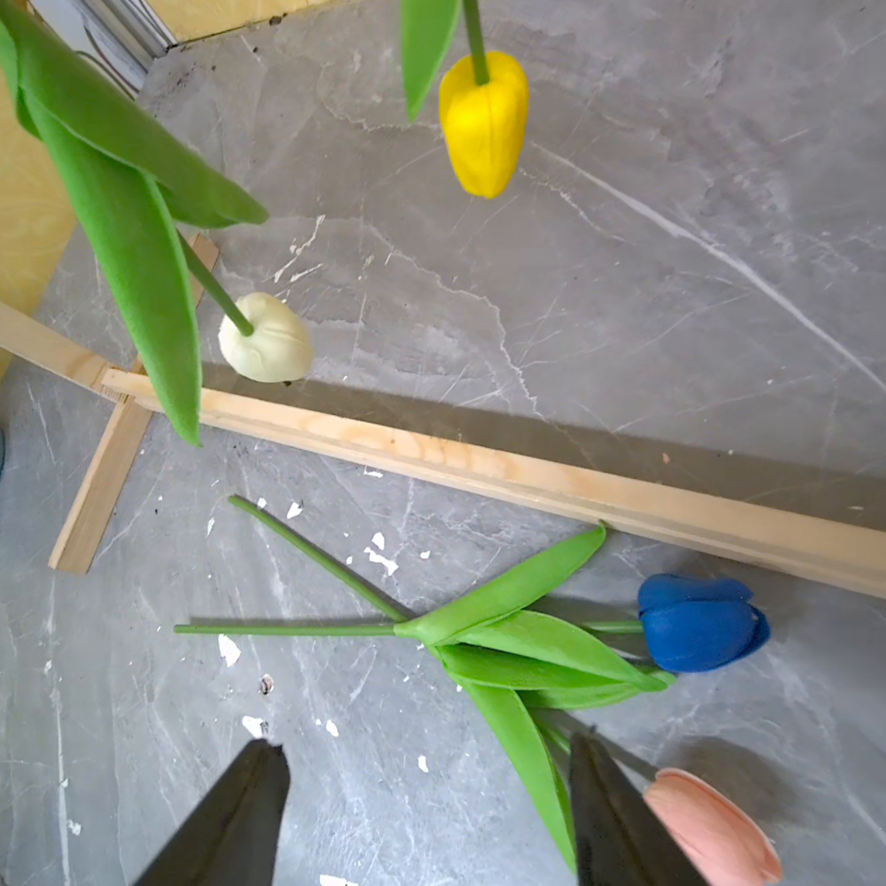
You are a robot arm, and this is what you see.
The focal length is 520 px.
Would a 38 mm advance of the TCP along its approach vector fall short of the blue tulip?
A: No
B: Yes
B
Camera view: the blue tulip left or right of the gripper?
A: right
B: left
A
